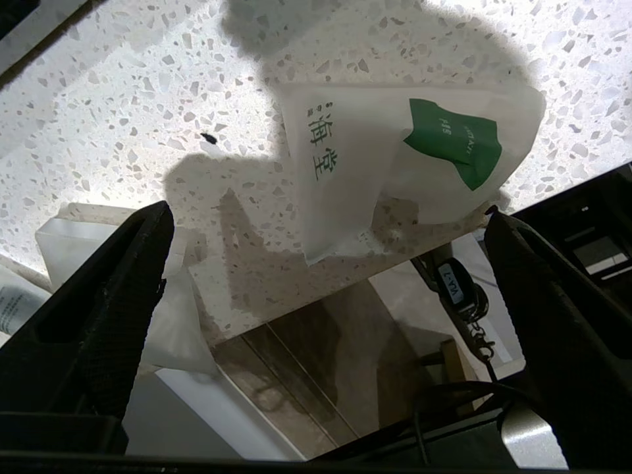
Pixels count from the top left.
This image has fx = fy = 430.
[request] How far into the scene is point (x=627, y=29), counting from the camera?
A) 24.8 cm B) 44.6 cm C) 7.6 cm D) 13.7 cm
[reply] D)
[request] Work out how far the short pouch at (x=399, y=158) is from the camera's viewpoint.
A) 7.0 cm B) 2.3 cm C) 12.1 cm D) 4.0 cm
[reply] C)
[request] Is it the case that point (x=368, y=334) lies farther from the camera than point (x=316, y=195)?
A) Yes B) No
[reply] A)
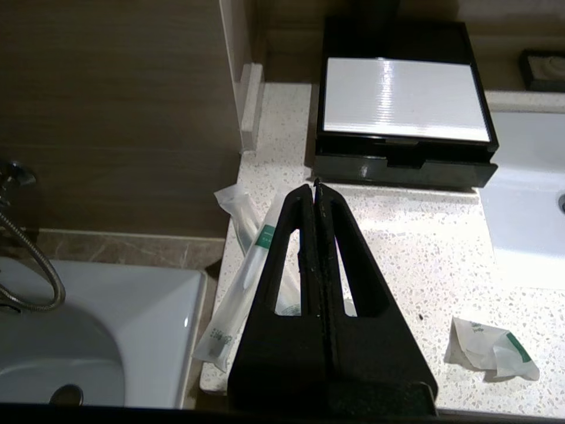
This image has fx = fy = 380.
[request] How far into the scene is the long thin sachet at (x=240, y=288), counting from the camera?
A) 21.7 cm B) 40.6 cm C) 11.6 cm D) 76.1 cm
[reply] B)
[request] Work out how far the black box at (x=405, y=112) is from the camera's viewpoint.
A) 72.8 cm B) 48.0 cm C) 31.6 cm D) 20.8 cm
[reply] B)
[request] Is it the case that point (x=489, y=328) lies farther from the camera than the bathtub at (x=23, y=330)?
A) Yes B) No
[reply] B)
